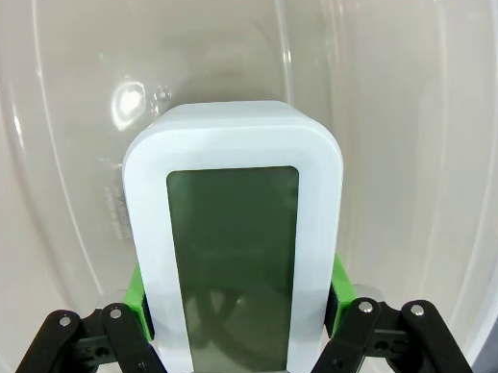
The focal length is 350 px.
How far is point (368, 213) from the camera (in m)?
0.183
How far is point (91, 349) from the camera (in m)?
0.091
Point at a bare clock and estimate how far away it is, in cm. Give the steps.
Pixel: (232, 271)
Edges: (135, 241), (336, 236)
Size in pixels = √((336 - 135)² + (241 - 236)²) = 201 px
Actual size ≈ 6.1 cm
Distance from the camera = focal length × actual size / size in pixels = 350 × 6.1 / 201 = 10.6 cm
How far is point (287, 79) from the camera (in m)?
0.158
